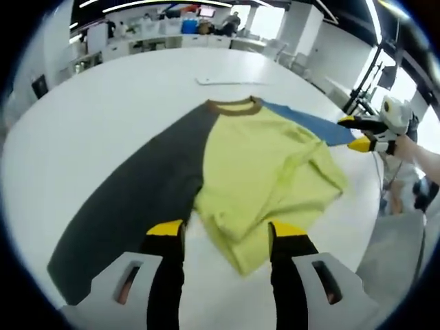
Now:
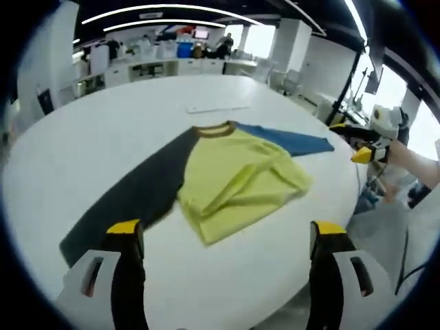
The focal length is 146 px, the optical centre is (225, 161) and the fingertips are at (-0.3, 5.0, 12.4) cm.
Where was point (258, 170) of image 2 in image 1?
[296, 163]
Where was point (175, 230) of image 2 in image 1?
[199, 256]
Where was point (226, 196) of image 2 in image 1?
[271, 204]
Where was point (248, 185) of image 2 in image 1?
[289, 184]
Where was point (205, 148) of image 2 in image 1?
[227, 129]
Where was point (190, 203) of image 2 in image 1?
[219, 220]
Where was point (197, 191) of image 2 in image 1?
[228, 198]
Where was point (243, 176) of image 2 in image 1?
[285, 172]
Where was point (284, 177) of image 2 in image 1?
[324, 173]
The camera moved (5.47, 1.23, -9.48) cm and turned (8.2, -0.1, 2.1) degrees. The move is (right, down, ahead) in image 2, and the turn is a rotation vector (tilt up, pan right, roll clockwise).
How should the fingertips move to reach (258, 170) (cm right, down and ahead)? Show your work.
In image 1: (296, 163)
Lens distortion: too large to triangulate
Depth ~ 33.0 cm
Right of the camera = (x - centre x) * depth / focal length = (258 - 225) * 33.0 / 146 = 7.5 cm
Down from the camera = (y - centre y) * depth / focal length = (170 - 161) * 33.0 / 146 = 2.0 cm
From the fingertips = (right, down, depth) - fingertips = (7.5, 2.0, 33.0) - (-0.3, 5.0, 12.4) = (7.8, -3.0, 20.6) cm
Is that point where the fingertips would close? no
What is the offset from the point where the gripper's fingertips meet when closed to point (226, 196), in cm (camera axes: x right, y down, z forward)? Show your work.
In image 1: (271, 204)
Lens distortion: small
Corrected for the turn = (271, 204) rotated by (-8.2, 0.1, -2.1) degrees = (276, 226)
Shift in x = 276 - 226 = 50 px
Pixels from centre = 276 - 225 = 51 px
Depth = (focal length * move right - pixels from centre * move ahead) / shift = (146 * 5.47 - 51 * (-9.48)) / 50 = (798.62 - (-483.48)) / 50 = 1282.1 / 50 = 25.6 cm
Right of the camera ~ 0.1 cm
Down from the camera ~ 6.4 cm
From the fingertips = (right, down, depth) - fingertips = (0.1, 6.4, 25.6) - (-0.3, 5.0, 12.4) = (0.4, 1.4, 13.2) cm
Is that point where the fingertips would close? no
